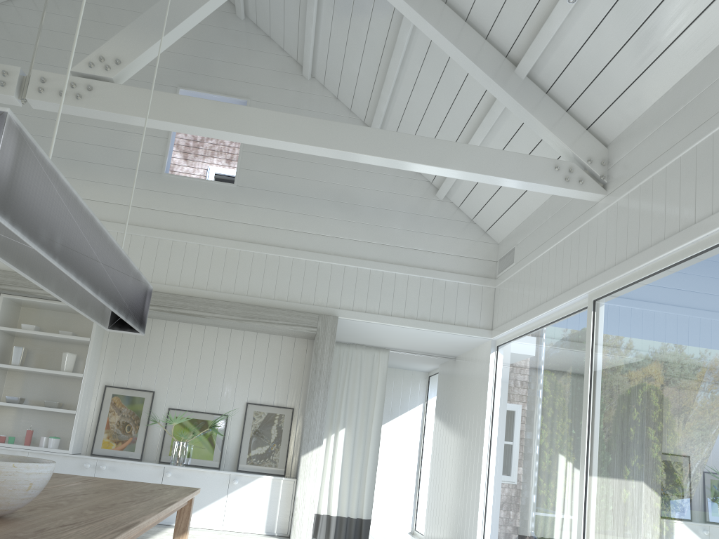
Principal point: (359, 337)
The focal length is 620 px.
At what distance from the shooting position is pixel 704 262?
10.8 feet

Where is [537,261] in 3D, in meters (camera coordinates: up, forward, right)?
(0.68, 5.55, 1.60)

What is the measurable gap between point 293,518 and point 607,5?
4792 mm

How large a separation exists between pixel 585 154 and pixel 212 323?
3.87 metres

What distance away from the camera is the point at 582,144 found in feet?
14.6

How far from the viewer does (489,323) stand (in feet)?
21.5

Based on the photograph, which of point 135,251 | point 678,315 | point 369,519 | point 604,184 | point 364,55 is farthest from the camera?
point 369,519

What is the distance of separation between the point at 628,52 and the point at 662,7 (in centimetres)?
37

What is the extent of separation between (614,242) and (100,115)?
355 cm

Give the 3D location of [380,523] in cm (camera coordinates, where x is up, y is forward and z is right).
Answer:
(-274, 910, 31)

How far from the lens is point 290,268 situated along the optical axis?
6.39 meters

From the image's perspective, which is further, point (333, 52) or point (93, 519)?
point (333, 52)

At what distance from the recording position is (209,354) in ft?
21.3

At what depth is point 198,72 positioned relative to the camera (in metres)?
6.61

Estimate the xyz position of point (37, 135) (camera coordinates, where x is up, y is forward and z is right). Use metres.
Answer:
(2.05, 6.28, -3.26)

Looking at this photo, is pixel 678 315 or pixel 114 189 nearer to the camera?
pixel 678 315

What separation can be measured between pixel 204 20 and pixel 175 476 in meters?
4.85

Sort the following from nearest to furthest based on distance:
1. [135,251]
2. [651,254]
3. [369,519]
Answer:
[651,254], [135,251], [369,519]

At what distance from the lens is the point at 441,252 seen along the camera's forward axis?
6.62 m

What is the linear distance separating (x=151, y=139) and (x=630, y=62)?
464 cm

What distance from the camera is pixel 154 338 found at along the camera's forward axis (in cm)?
643

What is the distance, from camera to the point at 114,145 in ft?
20.9

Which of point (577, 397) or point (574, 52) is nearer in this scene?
point (574, 52)
